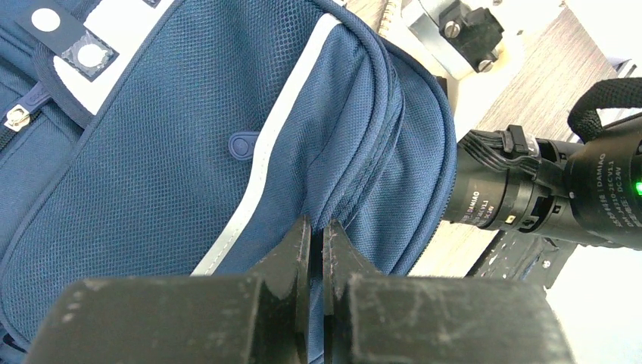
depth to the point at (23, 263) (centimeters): 16.1
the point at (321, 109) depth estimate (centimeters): 14.5
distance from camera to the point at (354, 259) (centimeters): 9.3
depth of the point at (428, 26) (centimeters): 12.7
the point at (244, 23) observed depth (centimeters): 15.0
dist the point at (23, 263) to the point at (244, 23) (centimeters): 16.0
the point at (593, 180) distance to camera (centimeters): 14.5
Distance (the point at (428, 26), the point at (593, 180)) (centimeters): 10.2
